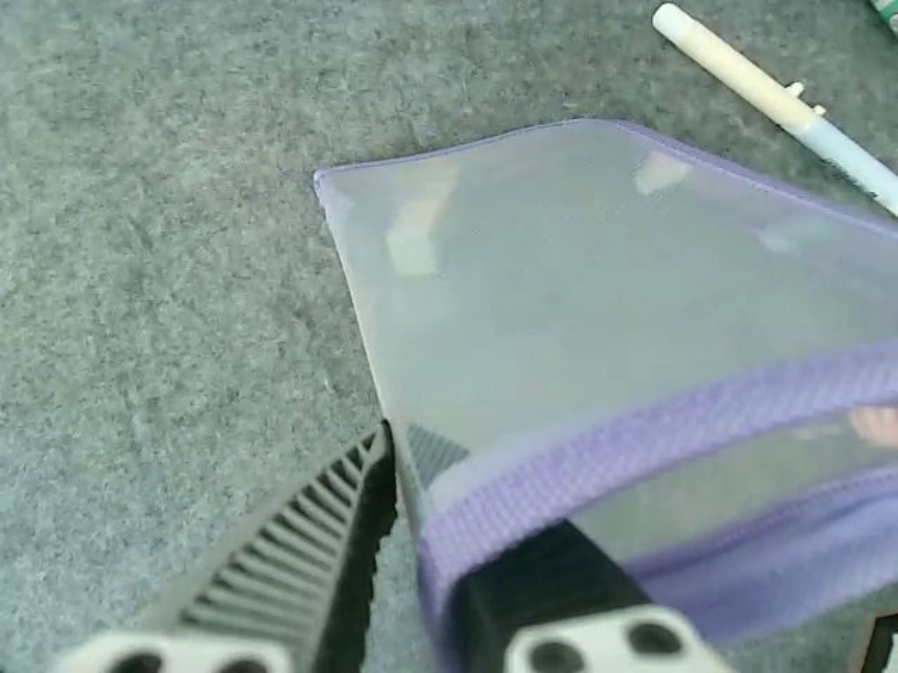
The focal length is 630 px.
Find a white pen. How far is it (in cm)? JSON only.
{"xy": [765, 91], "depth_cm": 26.7}
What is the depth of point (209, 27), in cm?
27.5
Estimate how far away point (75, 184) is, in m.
0.273
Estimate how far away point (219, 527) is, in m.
0.270
